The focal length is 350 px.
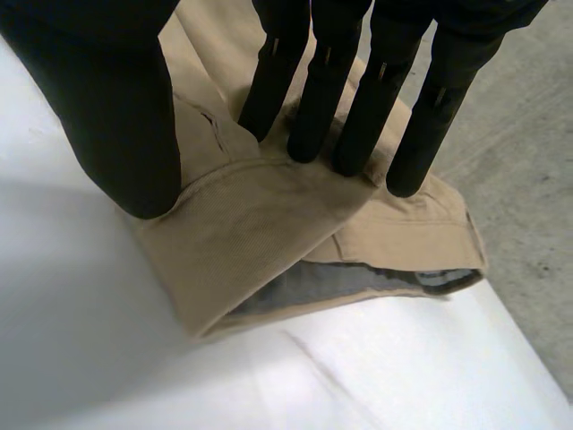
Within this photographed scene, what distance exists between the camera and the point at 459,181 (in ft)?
2.001

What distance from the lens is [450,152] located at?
24.60 inches

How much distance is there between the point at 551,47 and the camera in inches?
21.50

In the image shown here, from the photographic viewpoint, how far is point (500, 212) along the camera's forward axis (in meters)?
0.564

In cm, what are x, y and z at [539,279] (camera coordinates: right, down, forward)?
(38.1, 10.1, 52.0)

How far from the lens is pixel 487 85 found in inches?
23.58

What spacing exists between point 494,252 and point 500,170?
13.3 cm

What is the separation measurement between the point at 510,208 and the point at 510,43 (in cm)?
27.8

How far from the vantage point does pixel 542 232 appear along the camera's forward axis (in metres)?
0.525

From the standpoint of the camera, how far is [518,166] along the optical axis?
0.556m

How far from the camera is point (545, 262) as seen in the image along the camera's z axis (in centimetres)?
51.7

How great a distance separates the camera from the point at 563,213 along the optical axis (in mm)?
512

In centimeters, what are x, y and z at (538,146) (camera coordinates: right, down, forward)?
(39.6, -10.2, 54.1)

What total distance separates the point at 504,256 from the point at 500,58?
333 mm

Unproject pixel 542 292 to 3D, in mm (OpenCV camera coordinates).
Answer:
(382, 119, 515)
